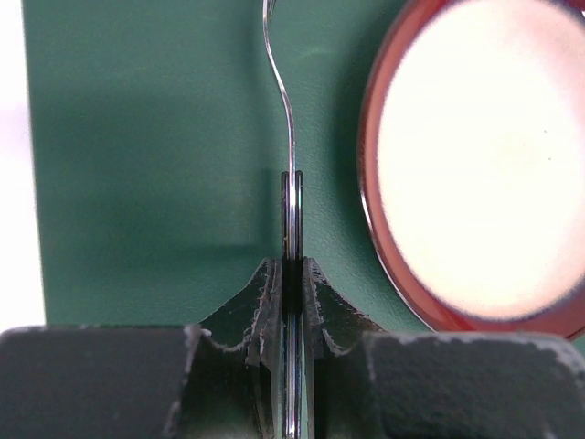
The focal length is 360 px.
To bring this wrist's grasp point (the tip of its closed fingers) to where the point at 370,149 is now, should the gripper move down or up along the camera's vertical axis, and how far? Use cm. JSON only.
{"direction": "up", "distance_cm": 5.0}

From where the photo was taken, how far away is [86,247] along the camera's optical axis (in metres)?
0.144

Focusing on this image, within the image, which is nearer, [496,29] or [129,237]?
[129,237]

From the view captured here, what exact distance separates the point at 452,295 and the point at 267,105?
0.133 m

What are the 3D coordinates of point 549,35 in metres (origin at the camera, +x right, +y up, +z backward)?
(0.138, 0.101, -0.191)

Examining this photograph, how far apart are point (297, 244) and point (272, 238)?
0.120 feet

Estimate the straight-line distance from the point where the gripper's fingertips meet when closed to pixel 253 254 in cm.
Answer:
2.3

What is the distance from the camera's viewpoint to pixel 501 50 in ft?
0.600

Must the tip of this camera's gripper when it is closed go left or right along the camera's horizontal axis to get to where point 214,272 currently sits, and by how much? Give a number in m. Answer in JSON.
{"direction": "left", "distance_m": 0.035}

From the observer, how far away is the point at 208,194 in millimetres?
156

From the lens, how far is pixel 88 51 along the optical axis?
0.459 feet

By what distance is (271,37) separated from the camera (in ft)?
0.524

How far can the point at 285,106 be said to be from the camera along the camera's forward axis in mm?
160

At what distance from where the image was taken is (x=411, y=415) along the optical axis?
0.033 metres

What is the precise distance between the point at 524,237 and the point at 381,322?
159mm

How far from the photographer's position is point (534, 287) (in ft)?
0.659

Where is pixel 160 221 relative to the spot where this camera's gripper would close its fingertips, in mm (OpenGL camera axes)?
(-56, 19, -2)

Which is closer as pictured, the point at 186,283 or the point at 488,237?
the point at 186,283

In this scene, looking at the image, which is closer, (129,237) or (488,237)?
(129,237)

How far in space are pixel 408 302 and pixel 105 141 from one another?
0.476 feet

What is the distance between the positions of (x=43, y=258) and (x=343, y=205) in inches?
5.09

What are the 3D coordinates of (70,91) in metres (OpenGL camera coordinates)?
(-0.087, 0.052, -0.139)

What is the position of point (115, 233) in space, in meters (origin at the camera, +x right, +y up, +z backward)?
(-0.073, -0.004, -0.147)

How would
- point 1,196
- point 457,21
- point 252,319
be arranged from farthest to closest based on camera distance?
point 457,21 > point 1,196 > point 252,319

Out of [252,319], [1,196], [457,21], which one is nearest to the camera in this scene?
[252,319]

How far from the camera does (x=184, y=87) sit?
0.151m
